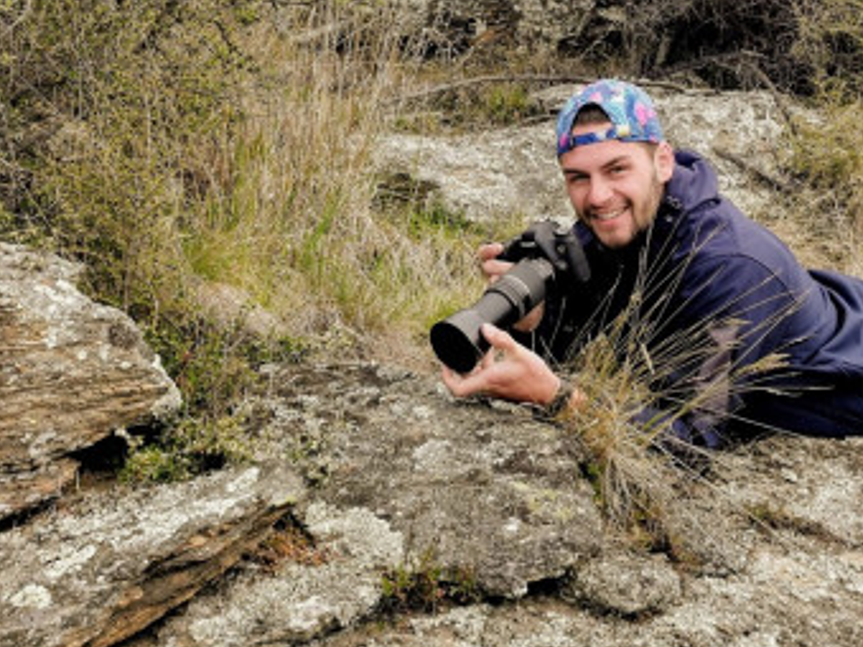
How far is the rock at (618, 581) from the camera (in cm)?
214.5
